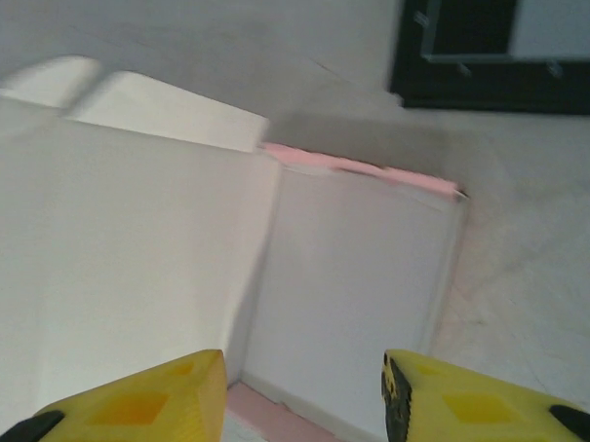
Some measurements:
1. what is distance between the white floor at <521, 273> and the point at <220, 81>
25.8 centimetres
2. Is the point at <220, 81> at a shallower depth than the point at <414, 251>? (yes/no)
No
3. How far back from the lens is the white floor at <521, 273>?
22.4 centimetres
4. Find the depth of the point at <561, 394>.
21.7 centimetres
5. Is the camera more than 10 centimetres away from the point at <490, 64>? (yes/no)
Yes
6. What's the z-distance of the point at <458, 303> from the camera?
24.0 centimetres
